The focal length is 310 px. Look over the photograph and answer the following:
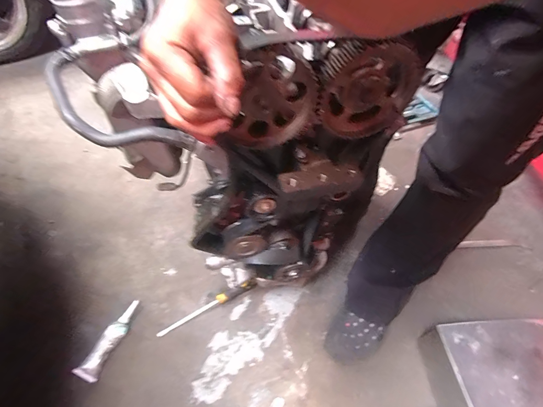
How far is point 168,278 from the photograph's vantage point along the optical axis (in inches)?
31.59

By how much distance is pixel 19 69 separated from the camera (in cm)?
129.7

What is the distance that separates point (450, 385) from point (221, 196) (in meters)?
0.614

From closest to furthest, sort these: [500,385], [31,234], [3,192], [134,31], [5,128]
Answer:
[134,31], [500,385], [31,234], [3,192], [5,128]

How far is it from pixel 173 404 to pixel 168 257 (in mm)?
344

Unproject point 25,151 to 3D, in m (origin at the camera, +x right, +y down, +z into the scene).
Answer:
(-0.841, -0.178, 1.058)

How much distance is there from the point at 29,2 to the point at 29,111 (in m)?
0.520

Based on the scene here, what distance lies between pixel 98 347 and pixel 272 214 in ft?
1.747

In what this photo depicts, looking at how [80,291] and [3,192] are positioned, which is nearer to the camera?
[80,291]

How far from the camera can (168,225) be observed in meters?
0.889

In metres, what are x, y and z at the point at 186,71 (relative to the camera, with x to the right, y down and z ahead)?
(-0.067, -0.103, 0.243)

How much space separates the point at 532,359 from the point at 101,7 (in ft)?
3.095

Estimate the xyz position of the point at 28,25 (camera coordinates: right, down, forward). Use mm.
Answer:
(-1040, -762, 1321)

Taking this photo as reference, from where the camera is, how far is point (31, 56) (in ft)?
4.382

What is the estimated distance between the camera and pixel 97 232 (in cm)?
86.8

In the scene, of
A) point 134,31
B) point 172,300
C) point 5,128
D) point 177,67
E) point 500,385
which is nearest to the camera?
point 177,67

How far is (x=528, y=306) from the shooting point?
77.4 cm

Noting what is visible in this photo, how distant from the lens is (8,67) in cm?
129.9

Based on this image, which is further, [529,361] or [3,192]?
[3,192]

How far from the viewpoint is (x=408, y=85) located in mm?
350

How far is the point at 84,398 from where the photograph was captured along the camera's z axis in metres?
0.642

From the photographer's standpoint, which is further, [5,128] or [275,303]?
[5,128]

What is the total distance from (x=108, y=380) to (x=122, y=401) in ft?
0.183
